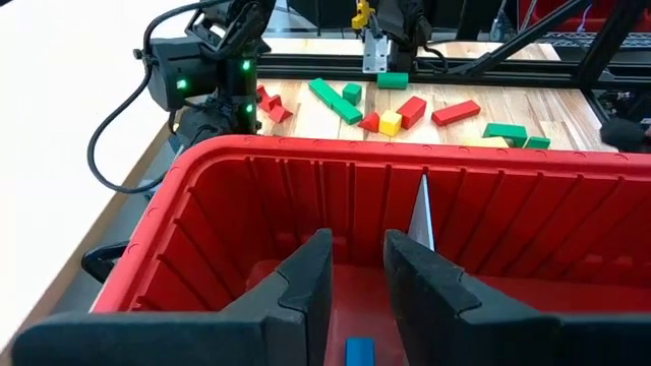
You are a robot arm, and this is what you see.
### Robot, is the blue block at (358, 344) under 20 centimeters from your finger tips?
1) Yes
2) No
2)

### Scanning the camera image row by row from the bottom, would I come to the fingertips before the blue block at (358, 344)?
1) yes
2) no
2)

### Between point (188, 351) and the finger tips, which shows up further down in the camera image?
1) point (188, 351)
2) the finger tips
1)

